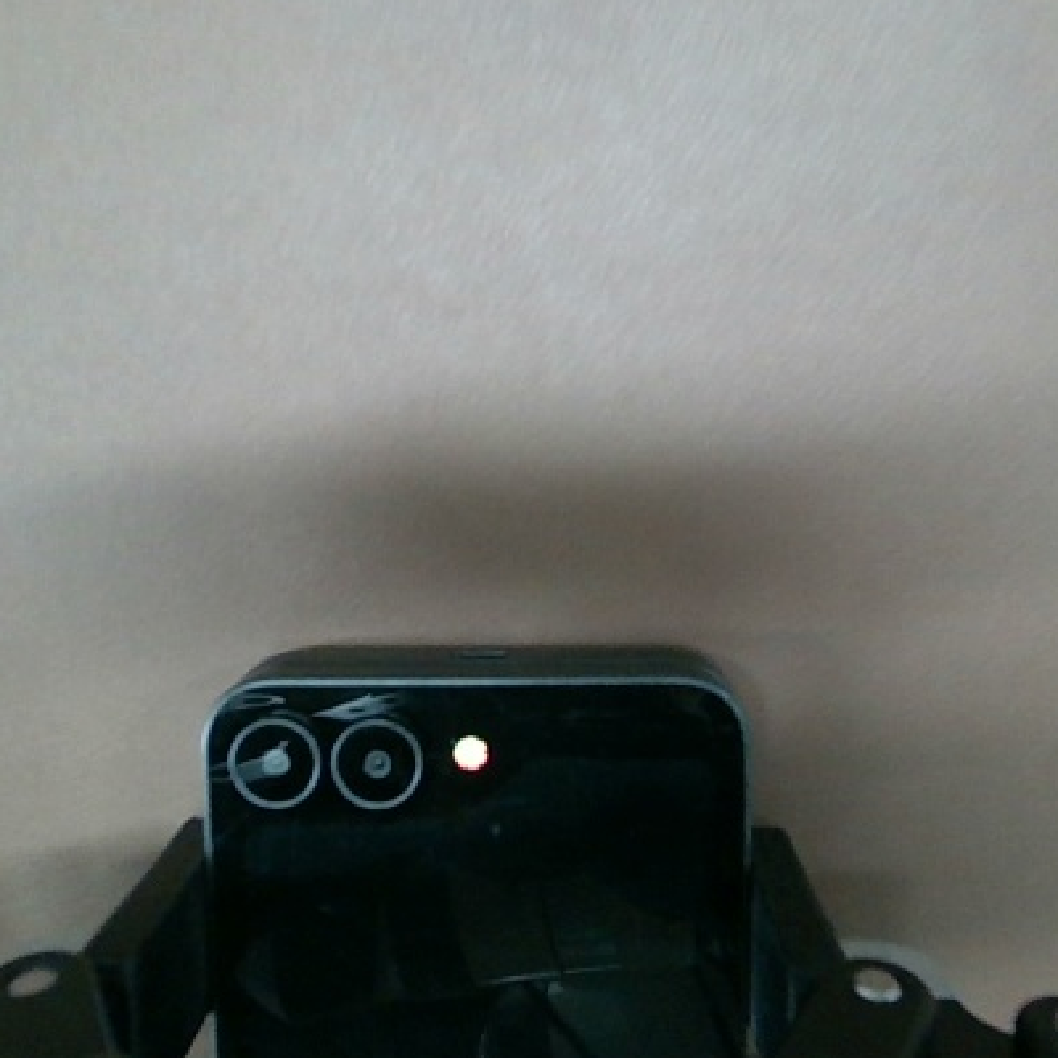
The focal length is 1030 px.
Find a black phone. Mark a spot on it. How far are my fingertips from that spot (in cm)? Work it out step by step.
Where the fingertips would meet: at (486, 862), depth ≈ 16.4 cm
Black phone: at (480, 847), depth ≈ 13.3 cm
Ahead = object depth - fingertip depth = 13.3 - 16.4 = -3.1 cm
Right of the fingertips ≈ 0.1 cm
Down from the fingertips ≈ -1.4 cm
Total distance = sqrt(ahead^2 + right^2 + down^2) = sqrt((-3.1)^2 + 0.1^2 + (-1.4)^2) = 3.4 cm
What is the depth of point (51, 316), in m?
0.146
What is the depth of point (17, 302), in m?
0.146
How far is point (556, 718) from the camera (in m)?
0.132
